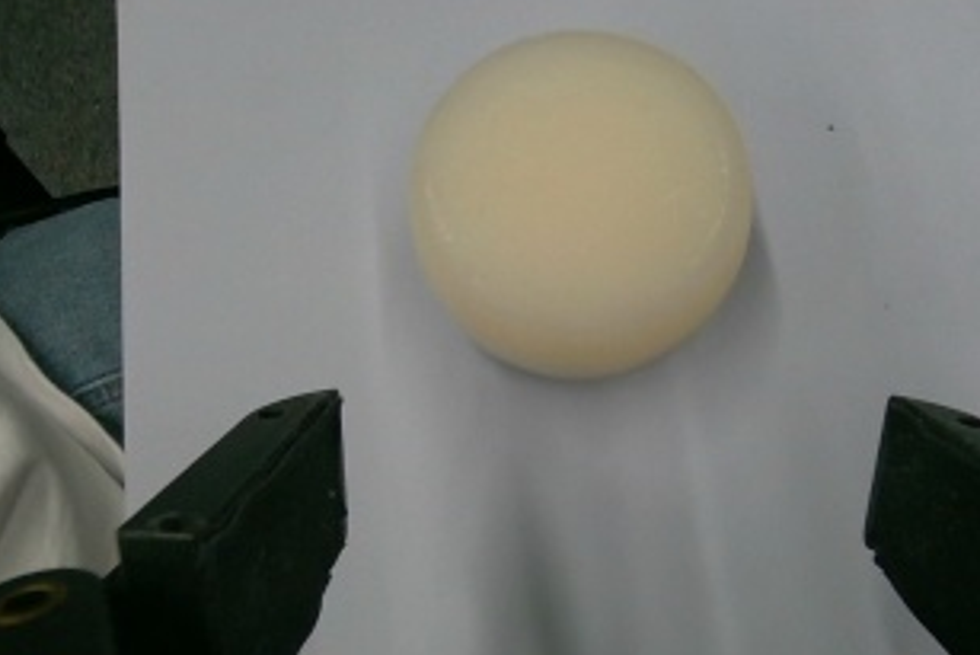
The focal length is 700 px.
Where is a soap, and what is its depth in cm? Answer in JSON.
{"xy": [579, 199], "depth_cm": 12.0}
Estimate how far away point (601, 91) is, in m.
0.127
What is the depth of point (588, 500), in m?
0.147
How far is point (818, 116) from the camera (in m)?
0.167
